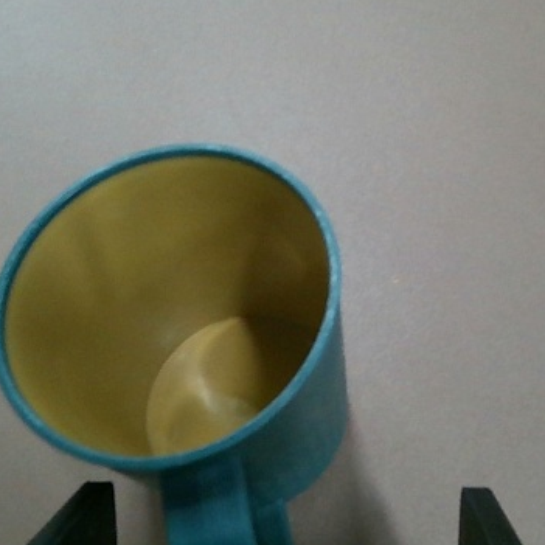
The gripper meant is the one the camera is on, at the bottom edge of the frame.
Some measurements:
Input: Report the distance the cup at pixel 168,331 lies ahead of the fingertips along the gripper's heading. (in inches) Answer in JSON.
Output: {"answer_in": 1.8}
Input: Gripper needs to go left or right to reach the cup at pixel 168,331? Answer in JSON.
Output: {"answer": "left"}
